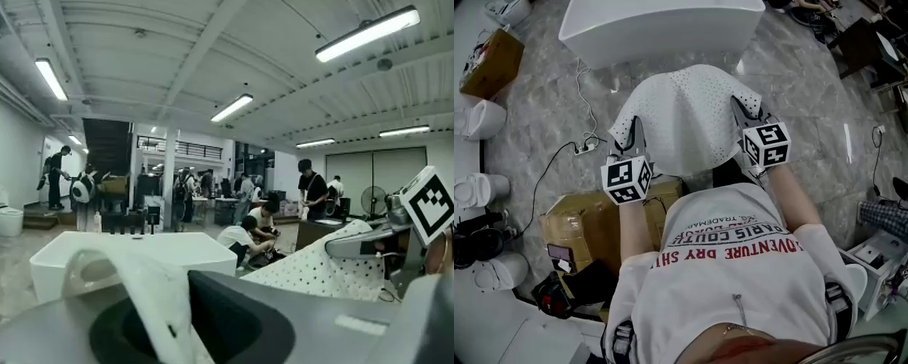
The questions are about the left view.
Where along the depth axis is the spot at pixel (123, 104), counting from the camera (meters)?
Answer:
3.158 meters
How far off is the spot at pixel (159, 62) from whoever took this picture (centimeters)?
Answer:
207.0 centimeters
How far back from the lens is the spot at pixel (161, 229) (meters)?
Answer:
3.507 meters
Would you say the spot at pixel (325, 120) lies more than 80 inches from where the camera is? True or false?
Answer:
True
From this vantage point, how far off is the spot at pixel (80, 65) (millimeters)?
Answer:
1639 millimeters
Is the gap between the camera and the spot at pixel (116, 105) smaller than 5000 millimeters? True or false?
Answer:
True
